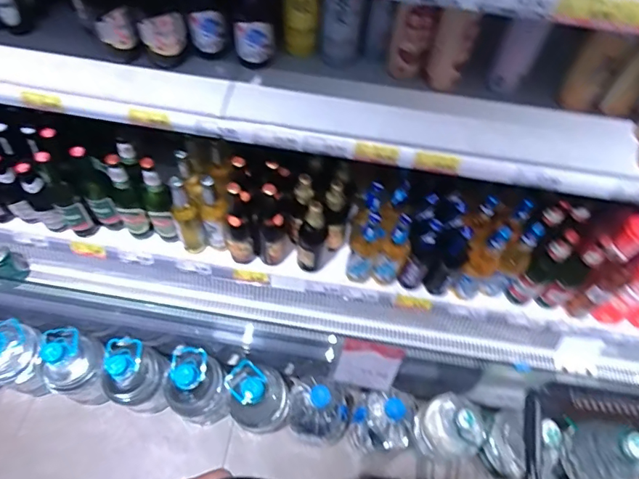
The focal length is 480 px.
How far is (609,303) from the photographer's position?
1.163 m

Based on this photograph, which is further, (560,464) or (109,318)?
(109,318)

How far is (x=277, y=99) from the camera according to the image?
1.064 metres

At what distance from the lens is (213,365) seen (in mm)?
1297

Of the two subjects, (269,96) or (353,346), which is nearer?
(269,96)

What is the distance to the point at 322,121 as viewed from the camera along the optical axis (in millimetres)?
1081

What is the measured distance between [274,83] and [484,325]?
81.7cm

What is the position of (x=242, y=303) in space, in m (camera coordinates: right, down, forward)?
(-0.216, 0.180, 1.341)

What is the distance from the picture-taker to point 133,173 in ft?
3.893

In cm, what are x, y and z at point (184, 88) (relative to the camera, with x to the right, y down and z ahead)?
(-29.5, -33.0, 105.1)

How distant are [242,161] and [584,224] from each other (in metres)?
0.828

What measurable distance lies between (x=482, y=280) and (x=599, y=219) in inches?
11.91

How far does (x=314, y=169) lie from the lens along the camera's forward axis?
1.196 metres

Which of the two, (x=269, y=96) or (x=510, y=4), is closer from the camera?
(x=510, y=4)

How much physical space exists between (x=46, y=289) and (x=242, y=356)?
569 millimetres

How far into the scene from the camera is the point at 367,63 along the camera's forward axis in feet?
3.448

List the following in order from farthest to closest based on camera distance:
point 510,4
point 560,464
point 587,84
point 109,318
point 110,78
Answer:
point 109,318, point 560,464, point 110,78, point 587,84, point 510,4

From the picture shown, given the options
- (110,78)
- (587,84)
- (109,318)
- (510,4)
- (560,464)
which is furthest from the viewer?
(109,318)

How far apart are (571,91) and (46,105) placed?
1.095 m

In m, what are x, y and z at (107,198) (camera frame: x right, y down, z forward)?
(-0.539, -0.104, 1.222)

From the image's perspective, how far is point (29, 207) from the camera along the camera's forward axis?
1.245 m

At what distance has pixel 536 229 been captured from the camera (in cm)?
103.3

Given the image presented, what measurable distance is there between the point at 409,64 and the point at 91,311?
3.460 ft
